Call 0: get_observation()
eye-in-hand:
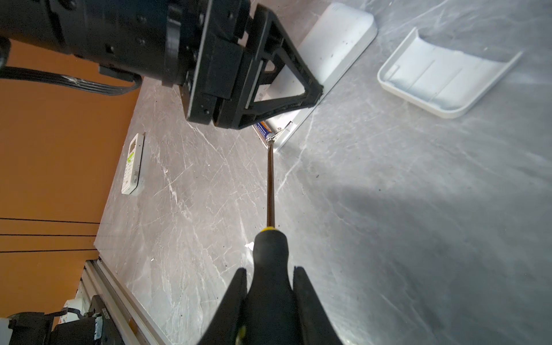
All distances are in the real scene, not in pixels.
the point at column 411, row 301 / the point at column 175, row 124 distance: 0.409m
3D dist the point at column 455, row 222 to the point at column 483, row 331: 0.044m
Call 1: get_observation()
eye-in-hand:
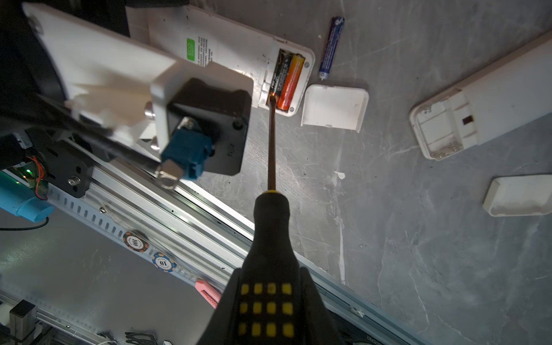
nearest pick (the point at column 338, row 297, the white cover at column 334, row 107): the white cover at column 334, row 107
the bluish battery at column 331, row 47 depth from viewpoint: 0.160m
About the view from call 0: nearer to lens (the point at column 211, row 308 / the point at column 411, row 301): the point at column 411, row 301
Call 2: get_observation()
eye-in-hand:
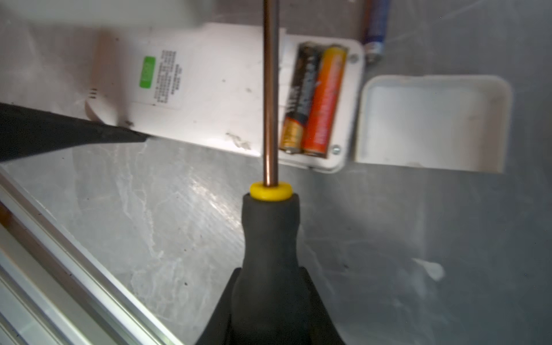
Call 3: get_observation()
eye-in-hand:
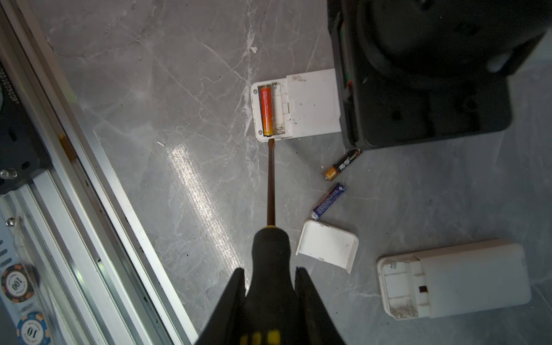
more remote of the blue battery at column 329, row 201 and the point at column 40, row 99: the point at column 40, row 99
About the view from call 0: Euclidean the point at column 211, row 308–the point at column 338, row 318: 0.135m
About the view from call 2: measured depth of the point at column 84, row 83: 0.126m
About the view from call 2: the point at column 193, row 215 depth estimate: 0.114m
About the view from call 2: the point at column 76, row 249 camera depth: 0.146m
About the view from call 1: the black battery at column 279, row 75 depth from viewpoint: 0.171m
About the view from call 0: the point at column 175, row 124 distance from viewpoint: 0.382m
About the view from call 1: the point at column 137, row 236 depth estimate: 0.294m
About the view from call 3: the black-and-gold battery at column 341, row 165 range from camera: 0.192m
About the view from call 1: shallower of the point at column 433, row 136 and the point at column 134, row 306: the point at column 433, row 136
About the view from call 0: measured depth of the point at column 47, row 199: 0.528m
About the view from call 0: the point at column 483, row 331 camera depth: 0.086m
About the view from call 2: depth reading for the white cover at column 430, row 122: 0.090m
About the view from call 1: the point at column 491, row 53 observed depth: 0.154m
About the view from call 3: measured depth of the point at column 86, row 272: 0.221m
